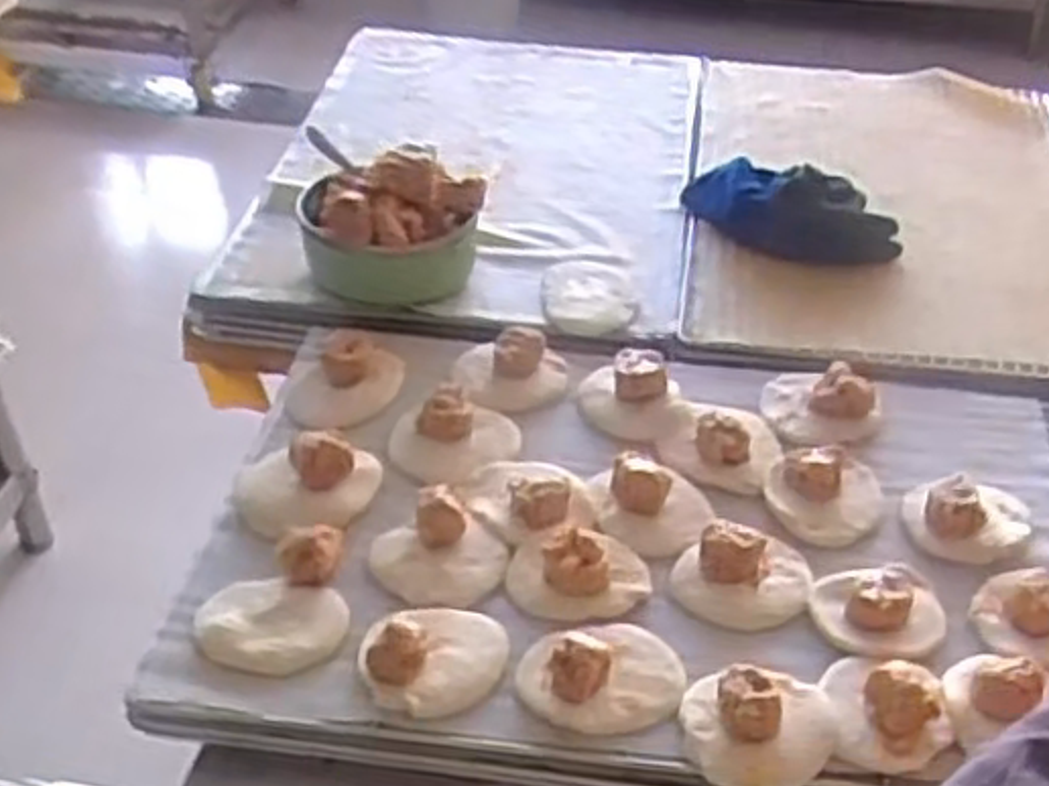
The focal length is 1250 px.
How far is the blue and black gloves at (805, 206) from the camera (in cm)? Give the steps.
Opposite edges: (683, 191), (903, 246)
Actual size ≈ 21.1 cm
Size in the image = √((903 − 683)² + (246 − 191)²) = 227 px
Depth = focal length × actual size ÷ size in the image = 1250 × 21.1 ÷ 227 = 116.2 cm
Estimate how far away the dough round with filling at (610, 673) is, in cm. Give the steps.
Opposite edges: (515, 693), (685, 668)
Actual size ≈ 10.3 cm
Size in the image = √((685 − 515)² + (693 − 668)²) = 172 px
Depth = focal length × actual size ÷ size in the image = 1250 × 10.3 ÷ 172 = 74.9 cm
